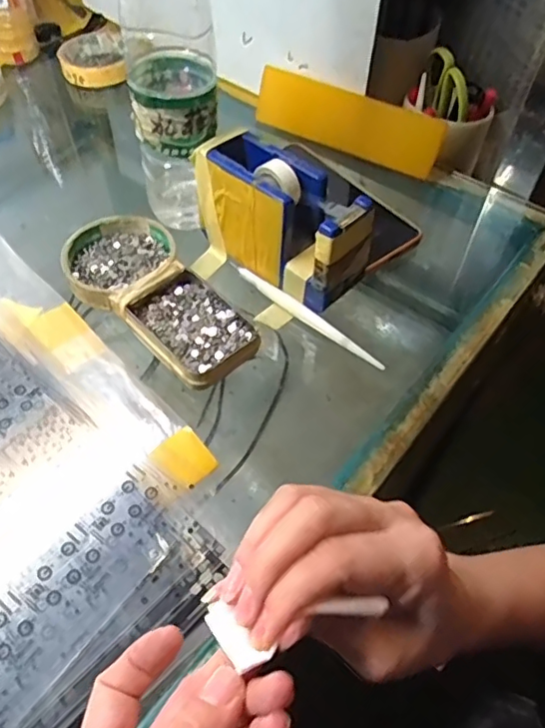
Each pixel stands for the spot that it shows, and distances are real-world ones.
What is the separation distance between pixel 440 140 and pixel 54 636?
482 millimetres

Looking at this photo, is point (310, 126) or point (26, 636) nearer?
point (26, 636)

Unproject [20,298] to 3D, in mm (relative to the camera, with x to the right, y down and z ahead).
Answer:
(-183, -48, 407)

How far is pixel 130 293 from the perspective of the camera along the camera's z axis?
39.9cm

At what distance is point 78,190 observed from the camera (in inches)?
33.07

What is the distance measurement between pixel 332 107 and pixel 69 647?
483mm

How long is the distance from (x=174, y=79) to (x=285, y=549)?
14.69 inches

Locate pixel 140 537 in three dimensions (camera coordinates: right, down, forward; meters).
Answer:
(-0.071, 0.094, 0.301)

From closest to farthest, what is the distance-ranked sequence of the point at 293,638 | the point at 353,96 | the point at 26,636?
the point at 293,638 < the point at 26,636 < the point at 353,96

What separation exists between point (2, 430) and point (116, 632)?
0.457 feet

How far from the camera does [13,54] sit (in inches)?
25.13

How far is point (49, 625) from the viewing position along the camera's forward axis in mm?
273

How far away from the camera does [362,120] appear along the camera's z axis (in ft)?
1.706

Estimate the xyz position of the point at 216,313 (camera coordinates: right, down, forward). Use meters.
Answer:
(-0.040, -0.036, 0.404)

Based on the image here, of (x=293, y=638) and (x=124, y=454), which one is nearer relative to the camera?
(x=293, y=638)

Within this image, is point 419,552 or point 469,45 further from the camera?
point 469,45

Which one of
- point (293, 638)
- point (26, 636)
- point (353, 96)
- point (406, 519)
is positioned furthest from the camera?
point (353, 96)

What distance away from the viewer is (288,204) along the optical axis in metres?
0.373

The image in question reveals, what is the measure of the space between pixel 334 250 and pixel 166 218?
18.1 centimetres

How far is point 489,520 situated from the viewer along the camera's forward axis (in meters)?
1.158

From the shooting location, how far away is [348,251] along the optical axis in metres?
0.373

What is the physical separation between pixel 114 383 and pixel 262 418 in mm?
227

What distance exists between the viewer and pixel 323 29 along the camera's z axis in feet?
1.686
